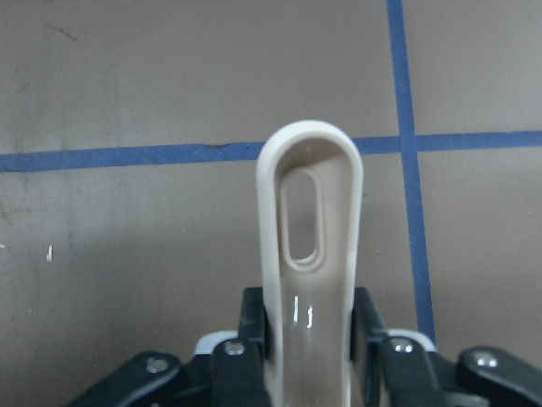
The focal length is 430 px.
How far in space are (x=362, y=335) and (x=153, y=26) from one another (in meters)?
0.20

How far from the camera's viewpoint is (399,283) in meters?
0.24

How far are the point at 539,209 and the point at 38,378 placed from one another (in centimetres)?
29.4

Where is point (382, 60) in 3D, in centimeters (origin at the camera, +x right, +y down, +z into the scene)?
(6.5, -8.4, 25.3)

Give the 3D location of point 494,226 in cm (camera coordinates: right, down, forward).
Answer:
(13.2, 1.3, 25.3)

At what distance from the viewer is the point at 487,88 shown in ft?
0.85

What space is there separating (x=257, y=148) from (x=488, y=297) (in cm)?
15.9

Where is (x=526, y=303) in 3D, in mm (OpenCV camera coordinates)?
(150, 59, 252)

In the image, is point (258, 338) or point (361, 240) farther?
point (361, 240)

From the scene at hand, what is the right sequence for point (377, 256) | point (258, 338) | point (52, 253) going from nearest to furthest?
point (258, 338) → point (52, 253) → point (377, 256)

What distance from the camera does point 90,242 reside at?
8.89 inches

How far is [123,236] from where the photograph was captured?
0.23 metres

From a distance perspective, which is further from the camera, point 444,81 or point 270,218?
point 444,81

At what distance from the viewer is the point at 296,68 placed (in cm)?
24.6

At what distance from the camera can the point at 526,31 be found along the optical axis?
0.873 ft

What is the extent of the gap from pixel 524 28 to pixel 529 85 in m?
0.04

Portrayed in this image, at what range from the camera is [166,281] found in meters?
0.23

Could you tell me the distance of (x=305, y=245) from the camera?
23.8 cm

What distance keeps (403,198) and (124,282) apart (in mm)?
160

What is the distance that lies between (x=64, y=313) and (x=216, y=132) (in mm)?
122

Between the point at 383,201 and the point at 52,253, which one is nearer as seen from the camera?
the point at 52,253

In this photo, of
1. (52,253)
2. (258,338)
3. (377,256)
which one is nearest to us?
(258,338)

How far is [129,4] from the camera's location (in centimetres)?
23.8
